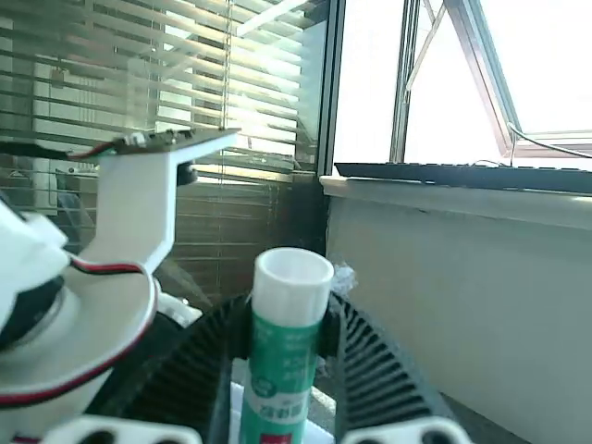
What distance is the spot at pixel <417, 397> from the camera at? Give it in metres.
Approx. 0.085 m.
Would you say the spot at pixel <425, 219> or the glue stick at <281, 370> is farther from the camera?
The spot at pixel <425, 219>.
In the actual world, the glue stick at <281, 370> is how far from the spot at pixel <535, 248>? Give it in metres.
Approx. 0.415 m.
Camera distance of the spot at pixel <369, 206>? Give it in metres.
Approx. 0.656 m.
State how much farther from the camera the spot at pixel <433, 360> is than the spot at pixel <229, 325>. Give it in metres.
Approx. 0.450 m.
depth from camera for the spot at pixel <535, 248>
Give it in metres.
Approx. 0.444 m.
